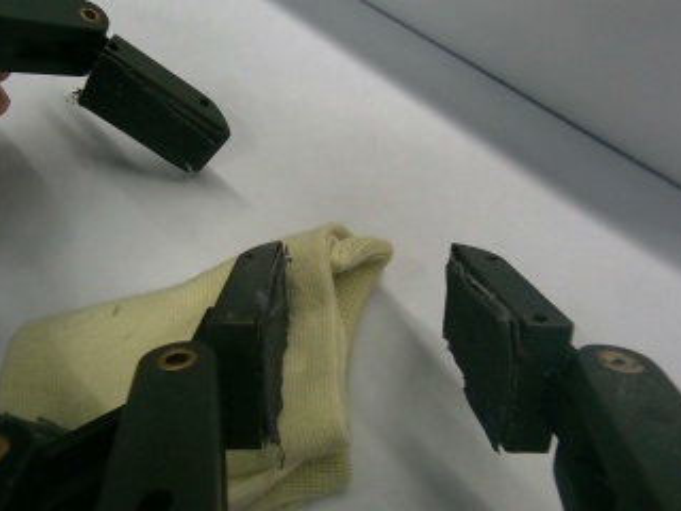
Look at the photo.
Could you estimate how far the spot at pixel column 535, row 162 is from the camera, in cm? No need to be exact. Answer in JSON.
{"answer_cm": 16}
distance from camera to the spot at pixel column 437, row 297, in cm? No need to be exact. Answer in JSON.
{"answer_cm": 13}
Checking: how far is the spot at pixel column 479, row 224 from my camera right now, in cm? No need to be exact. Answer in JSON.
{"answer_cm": 14}
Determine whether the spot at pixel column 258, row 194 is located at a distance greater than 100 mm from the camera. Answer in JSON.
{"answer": true}
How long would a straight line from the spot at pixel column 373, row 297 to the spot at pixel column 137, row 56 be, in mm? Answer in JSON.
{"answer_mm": 95}
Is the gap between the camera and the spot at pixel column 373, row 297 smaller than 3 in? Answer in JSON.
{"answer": false}
